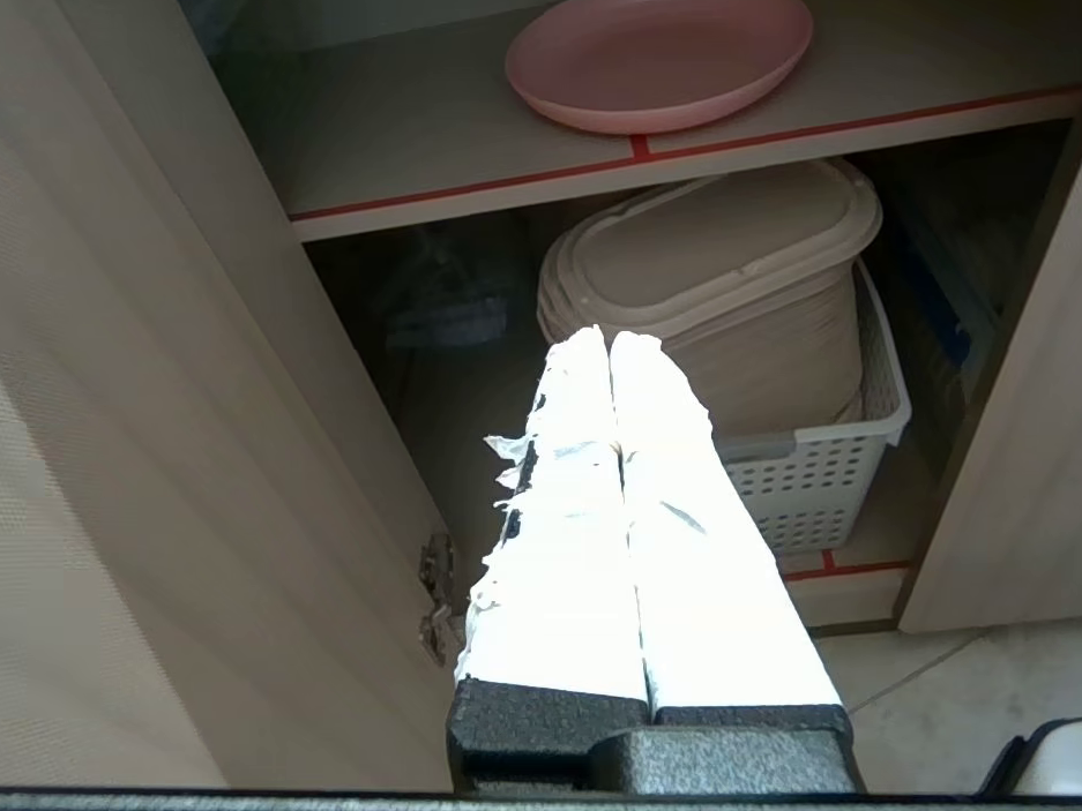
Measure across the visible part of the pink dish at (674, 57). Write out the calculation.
Physical span ≈ 19.6 cm
Endpoints: (507, 57), (799, 57)
Apparent span = 799 - 507 = 292 px
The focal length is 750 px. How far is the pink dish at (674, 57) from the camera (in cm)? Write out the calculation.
Distance = focal length × physical span / apparent span = 750 × 19.6 / 292 = 50.3 cm
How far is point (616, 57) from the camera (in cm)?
53.6
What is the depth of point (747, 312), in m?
0.53
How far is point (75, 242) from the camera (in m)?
0.28
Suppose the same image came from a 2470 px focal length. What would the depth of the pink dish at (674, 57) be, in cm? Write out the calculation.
Distance = focal length × physical span / apparent span = 2470 × 19.6 / 292 = 165.8 cm
